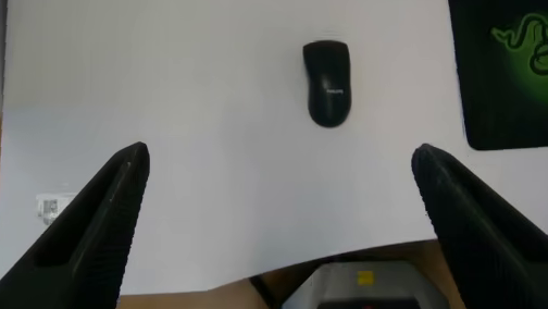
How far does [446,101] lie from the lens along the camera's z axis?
0.490m

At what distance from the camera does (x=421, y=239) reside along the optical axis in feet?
1.497

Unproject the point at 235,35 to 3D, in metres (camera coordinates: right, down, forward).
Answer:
(-0.052, -0.158, 0.469)

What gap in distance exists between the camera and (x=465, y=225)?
94mm

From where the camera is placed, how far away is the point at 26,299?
0.205ft

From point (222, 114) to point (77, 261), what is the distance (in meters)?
0.386

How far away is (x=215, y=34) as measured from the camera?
466 millimetres

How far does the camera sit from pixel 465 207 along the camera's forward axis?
94 millimetres

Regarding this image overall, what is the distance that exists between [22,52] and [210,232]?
33.1 cm

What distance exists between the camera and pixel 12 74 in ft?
1.394

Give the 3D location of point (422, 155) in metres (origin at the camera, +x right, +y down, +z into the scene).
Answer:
(0.049, 0.000, 0.118)

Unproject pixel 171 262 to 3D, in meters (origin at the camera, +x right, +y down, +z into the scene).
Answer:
(-0.124, 0.130, 0.412)

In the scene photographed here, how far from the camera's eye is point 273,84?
0.464 m

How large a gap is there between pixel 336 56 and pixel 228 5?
0.526 feet

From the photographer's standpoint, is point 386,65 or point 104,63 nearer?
point 104,63

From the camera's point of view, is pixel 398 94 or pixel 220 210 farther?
pixel 398 94

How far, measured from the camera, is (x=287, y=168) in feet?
1.470

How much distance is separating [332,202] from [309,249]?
6.5cm

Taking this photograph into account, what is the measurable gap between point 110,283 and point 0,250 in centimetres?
42.3

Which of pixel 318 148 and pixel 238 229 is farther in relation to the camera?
pixel 318 148

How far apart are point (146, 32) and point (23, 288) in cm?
44.9
